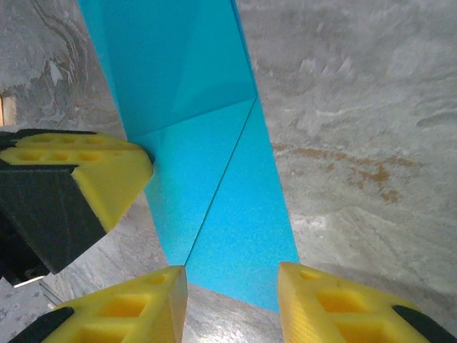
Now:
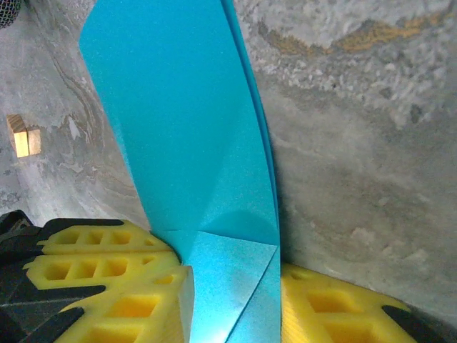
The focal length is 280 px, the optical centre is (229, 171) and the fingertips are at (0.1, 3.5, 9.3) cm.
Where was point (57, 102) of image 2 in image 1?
[37, 50]
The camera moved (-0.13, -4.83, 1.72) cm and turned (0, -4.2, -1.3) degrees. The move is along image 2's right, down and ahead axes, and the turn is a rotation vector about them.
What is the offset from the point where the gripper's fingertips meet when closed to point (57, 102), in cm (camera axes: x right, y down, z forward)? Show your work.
Same point in image 1: (37, 50)
Lens distortion: small
Corrected for the turn = (37, 50) rotated by (0, 4.2, 1.3) degrees = (68, 52)
Parallax in y = 52 − 102 = -50 px
Pixels from centre = 52 − 171 = -119 px
Depth = (focal length × move down − pixels from centre × move ahead) / parallax = (280 × (-4.83) − (-119) × 1.72) / (-50) = (-1352.4 − (-204.68)) / (-50) = -1147.72 / (-50) = 23.0 cm
Right of the camera ≈ -14.3 cm
Down from the camera ≈ -5.8 cm
Offset = (right, down, depth) − fingertips = (-14.3, -5.8, 23.0) − (0.1, 3.5, 9.3) = (-14.4, -9.3, 13.7) cm
Between the fingers? no
